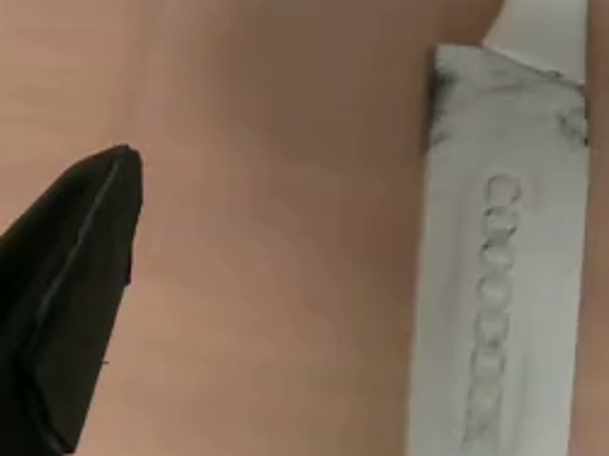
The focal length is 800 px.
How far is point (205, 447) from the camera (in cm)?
22.7
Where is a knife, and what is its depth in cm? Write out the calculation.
Position in the image: (501, 251)
Opposite edges: (428, 171), (585, 182)
Size in the image = √((585 - 428)² + (182 - 171)²) = 157 px
Actual size ≈ 4.7 cm
Depth = focal length × actual size / size in the image = 800 × 4.7 / 157 = 23.9 cm
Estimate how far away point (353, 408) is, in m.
0.23
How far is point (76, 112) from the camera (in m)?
0.25
